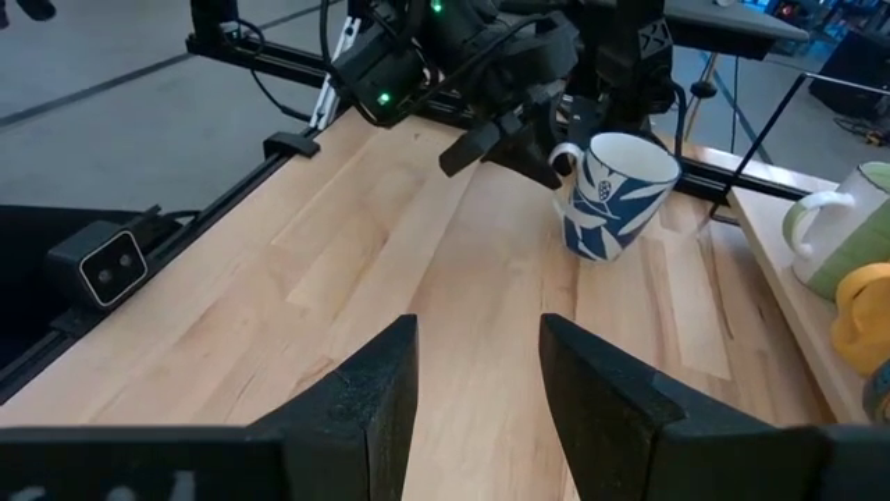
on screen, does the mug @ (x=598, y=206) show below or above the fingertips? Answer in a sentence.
The mug @ (x=598, y=206) appears above the fingertips in the photo.
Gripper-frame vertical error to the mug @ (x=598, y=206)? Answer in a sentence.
The gripper should go 5.2 centimetres down.
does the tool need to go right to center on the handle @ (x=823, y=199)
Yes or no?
Yes.
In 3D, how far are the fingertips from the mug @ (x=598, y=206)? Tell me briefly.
34.6 centimetres.
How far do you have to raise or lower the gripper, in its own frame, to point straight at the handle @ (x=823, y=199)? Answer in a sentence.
It's 3.3 centimetres down.
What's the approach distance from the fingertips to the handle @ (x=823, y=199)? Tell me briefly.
26.8 centimetres more.
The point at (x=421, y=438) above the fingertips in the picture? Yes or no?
No.
